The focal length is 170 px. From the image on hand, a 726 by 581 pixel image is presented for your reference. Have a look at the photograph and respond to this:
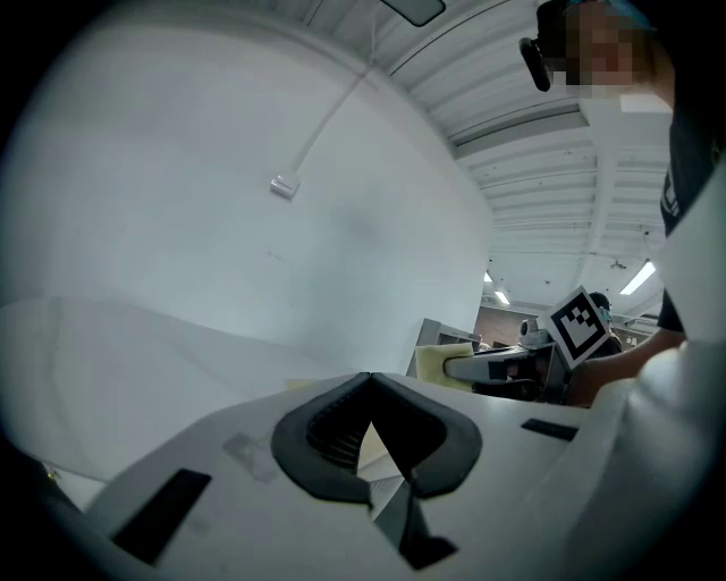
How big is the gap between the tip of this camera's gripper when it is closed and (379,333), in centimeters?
78.8

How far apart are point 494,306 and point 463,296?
13.473 feet

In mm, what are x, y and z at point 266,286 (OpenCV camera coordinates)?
(-359, -14, 564)

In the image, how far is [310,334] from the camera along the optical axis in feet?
2.204

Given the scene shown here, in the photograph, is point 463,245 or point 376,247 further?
point 463,245

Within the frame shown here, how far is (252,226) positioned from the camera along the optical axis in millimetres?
511

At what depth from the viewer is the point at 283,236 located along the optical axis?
575 mm

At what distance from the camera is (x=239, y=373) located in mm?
330

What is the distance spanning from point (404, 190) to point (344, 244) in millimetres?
503

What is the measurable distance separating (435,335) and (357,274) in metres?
0.607

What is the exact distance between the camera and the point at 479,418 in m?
0.049

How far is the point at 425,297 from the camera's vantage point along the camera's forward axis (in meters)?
1.065

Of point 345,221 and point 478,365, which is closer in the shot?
point 478,365

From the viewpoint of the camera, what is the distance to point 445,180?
1.088 m

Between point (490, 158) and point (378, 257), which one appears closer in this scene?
point (378, 257)

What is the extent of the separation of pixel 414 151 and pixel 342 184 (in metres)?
0.629

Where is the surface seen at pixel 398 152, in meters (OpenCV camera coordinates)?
(0.187, -0.794, 0.821)

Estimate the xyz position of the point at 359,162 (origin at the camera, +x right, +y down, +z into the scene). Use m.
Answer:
(-0.034, -0.603, 0.699)

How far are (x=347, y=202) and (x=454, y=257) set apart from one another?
0.930 m

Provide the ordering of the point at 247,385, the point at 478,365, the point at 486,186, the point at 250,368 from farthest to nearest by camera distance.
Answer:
the point at 486,186
the point at 250,368
the point at 247,385
the point at 478,365

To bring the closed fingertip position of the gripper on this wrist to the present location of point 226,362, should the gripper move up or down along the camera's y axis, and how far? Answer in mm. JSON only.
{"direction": "down", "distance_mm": 130}

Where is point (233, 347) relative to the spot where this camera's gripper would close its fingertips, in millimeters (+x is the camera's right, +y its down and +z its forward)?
(-408, 120, 315)

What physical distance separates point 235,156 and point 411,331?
120.3 cm

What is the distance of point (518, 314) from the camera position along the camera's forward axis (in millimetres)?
4026

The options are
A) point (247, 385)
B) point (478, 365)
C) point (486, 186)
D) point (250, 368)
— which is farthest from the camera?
point (486, 186)

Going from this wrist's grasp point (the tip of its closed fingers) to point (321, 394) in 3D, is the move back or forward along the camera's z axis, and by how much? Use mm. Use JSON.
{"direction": "back", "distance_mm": 32}

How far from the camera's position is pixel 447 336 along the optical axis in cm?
109.0
